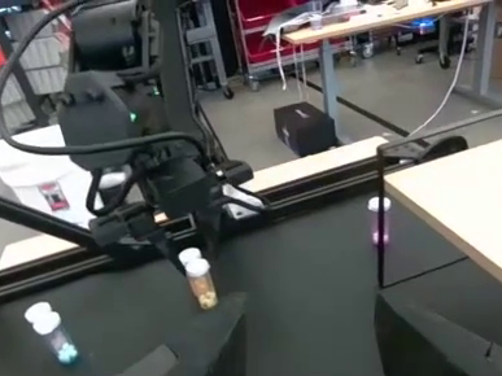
If some code reports x(the white cap at (197, 267)) > x(the small white-capped bottle at (48, 326)) for this photo, which way across the image, right or left, does its x-axis run? Right
Suppose I rotate this shot 90° clockwise to make it portrait. Will the white cap at (197, 267) sit lower or higher in the frame than the small white-capped bottle at (48, 326)? Lower
